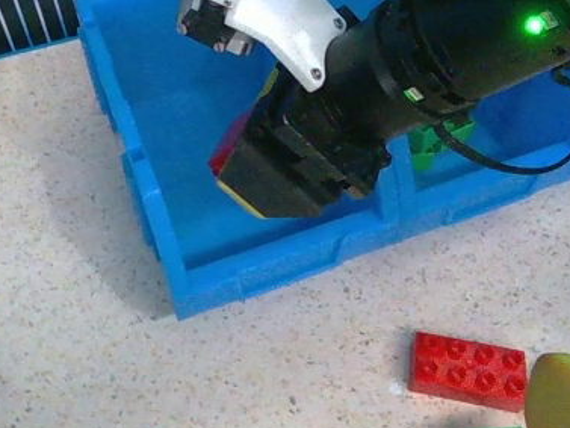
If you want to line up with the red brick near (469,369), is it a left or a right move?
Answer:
right
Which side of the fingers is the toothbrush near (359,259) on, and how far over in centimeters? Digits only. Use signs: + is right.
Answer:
not in frame
